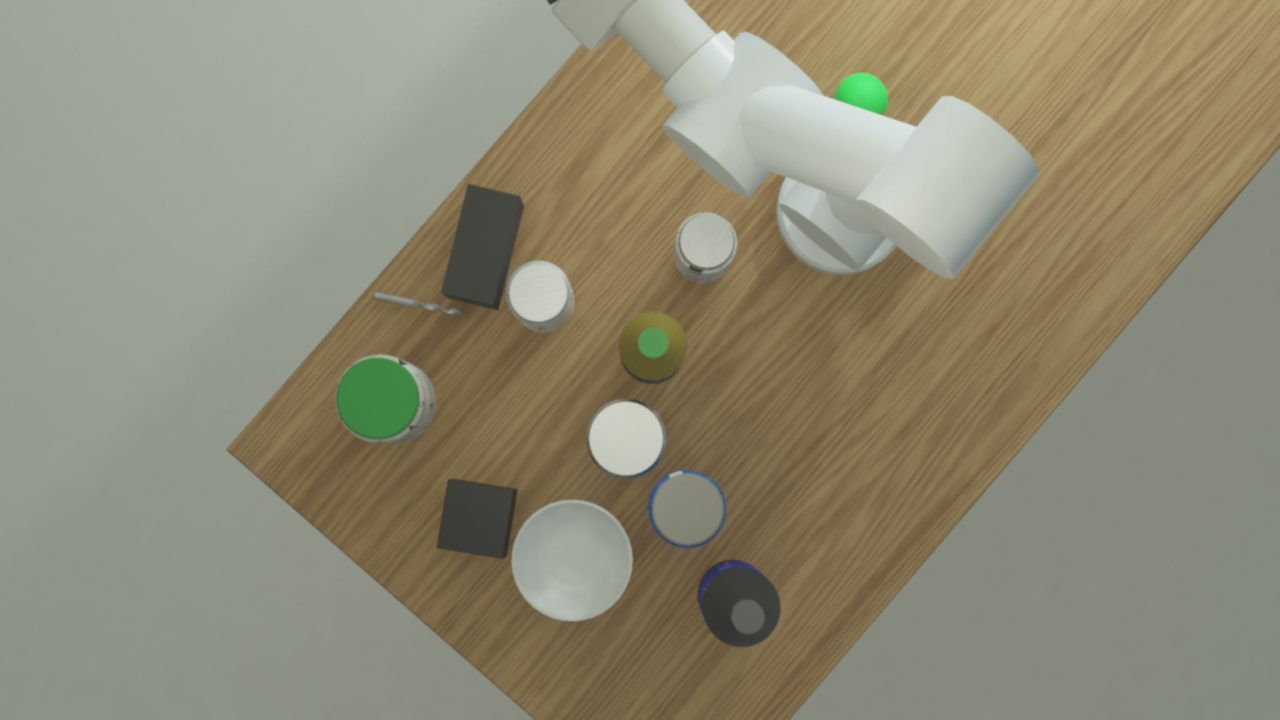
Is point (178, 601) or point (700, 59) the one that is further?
point (178, 601)

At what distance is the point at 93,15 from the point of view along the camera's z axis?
2.790 meters

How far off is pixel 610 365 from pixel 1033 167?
2.041ft

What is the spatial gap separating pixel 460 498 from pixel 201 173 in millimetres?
922

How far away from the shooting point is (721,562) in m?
2.115

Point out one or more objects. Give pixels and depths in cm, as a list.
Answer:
- bowl [572,560]: 212.8 cm

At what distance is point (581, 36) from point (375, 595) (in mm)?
1115

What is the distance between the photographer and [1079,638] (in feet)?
9.014

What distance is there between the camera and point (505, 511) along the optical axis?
206.7cm

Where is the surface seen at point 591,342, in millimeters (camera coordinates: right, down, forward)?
(-52, -19, 2144)

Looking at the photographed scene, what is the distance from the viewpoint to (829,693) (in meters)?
2.744

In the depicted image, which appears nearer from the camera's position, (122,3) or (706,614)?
(706,614)

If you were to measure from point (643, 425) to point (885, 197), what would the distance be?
535 millimetres

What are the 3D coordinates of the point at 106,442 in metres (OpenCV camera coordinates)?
(-0.738, 0.114, 2.761)

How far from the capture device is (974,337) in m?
2.144

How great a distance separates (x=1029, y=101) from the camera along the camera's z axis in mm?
2157

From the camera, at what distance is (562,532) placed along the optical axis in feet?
6.986
